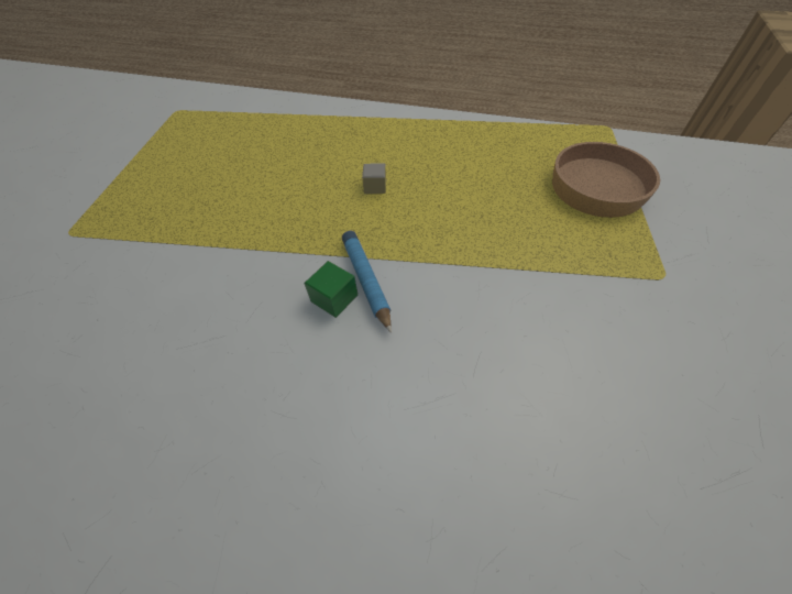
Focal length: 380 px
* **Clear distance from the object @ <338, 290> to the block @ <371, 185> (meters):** 0.121 m
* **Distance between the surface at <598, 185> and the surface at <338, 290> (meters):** 0.304 m
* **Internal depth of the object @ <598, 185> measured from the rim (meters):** 0.017 m
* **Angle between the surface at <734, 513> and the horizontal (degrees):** 0 deg
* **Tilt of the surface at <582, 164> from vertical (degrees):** 88 deg
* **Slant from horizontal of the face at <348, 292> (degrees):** 90 deg
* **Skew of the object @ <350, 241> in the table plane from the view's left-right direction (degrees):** 69 deg
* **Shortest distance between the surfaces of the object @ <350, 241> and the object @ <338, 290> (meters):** 0.005 m
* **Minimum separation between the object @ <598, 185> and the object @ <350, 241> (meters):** 0.215 m
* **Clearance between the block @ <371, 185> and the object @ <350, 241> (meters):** 0.067 m
